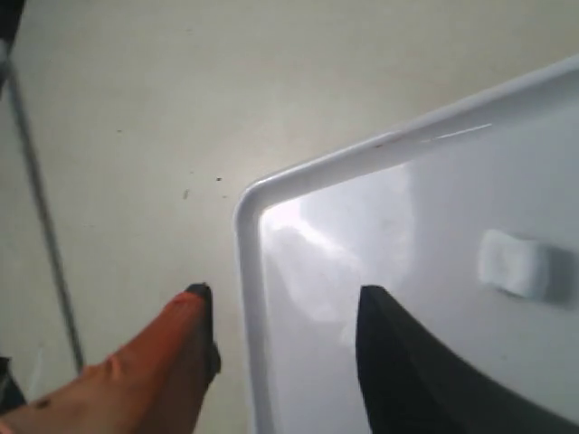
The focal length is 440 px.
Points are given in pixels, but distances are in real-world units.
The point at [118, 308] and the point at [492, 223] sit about 13 inches from each other.
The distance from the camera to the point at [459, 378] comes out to 3 inches.
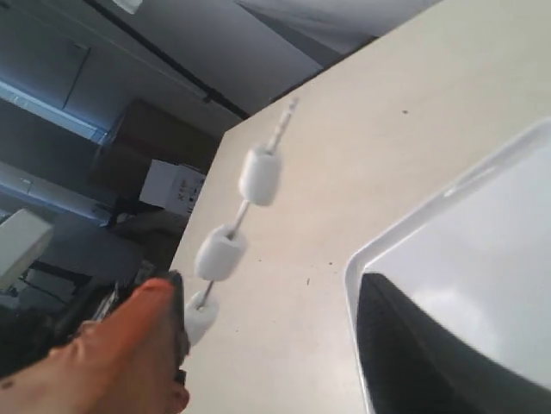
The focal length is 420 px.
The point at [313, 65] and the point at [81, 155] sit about 79 inches from each other.
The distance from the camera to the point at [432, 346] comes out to 3 inches.
